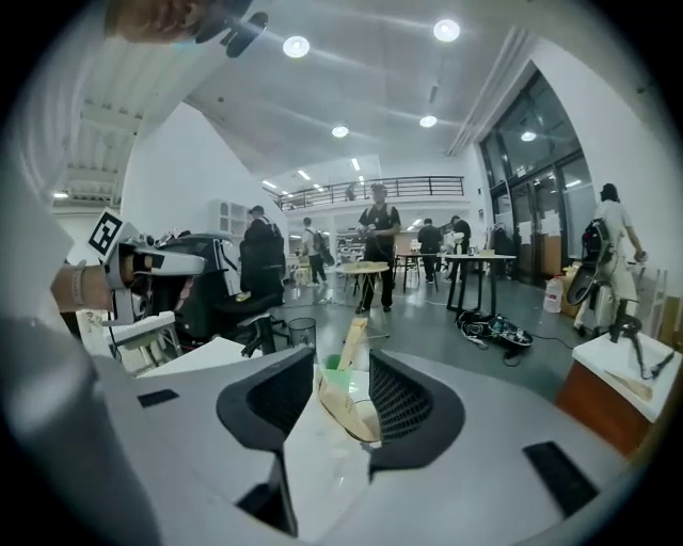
Question: Depth to the surface at column 352, row 157, please.
Answer: 5.67 metres

Question: Depth to the surface at column 402, row 346, please.
Answer: 1.30 metres

Question: What's the depth of the surface at column 270, row 138 in this frame?
Answer: 4.75 metres

